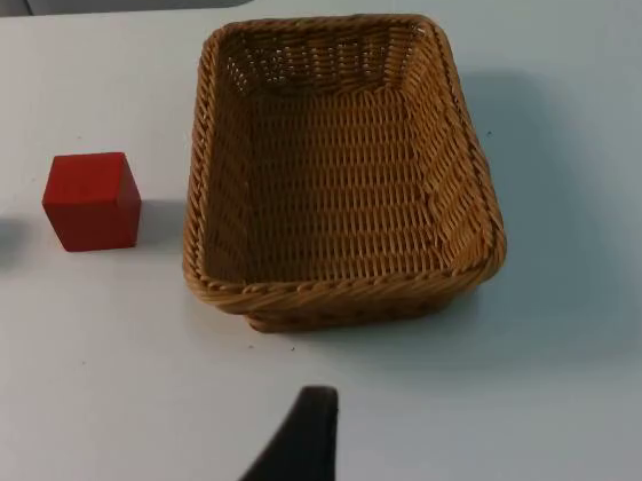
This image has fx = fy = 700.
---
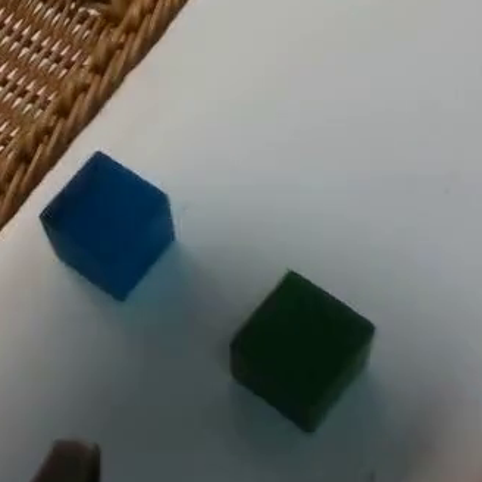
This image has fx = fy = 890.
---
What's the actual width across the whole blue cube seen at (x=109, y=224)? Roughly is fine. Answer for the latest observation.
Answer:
67 millimeters
